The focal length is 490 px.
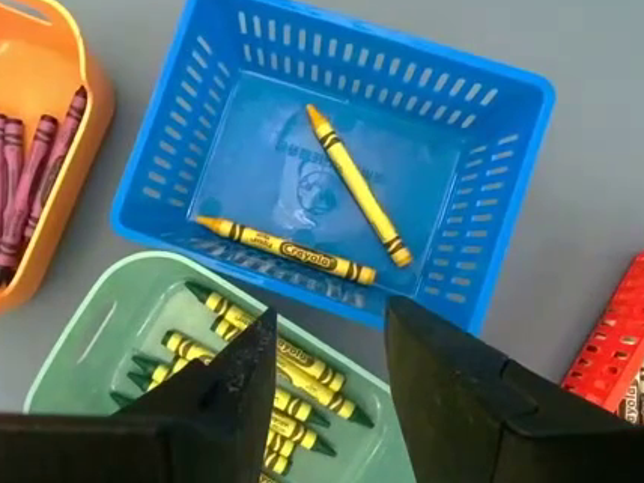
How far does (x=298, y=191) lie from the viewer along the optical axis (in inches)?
9.69

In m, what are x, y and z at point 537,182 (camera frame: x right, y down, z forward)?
(0.106, -0.029, 0.253)

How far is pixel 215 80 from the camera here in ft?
0.75

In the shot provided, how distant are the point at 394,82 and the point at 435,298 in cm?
9.9

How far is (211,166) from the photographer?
24.5 centimetres

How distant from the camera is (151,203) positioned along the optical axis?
0.684 ft

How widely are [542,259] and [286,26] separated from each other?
0.17 metres

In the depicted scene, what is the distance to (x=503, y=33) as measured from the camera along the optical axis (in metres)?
0.26

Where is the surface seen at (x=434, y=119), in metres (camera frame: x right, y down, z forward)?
(0.054, -0.060, 0.244)

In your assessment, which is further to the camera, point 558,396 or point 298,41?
point 298,41

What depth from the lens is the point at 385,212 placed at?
24.6 cm

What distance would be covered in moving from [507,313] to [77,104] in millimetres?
240

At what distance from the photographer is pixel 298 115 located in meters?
0.25

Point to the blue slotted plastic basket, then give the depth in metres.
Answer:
[495, 185], 0.208 metres

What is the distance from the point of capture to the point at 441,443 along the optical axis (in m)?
0.08

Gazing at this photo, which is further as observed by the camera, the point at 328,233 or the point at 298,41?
the point at 328,233

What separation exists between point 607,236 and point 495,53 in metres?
0.11
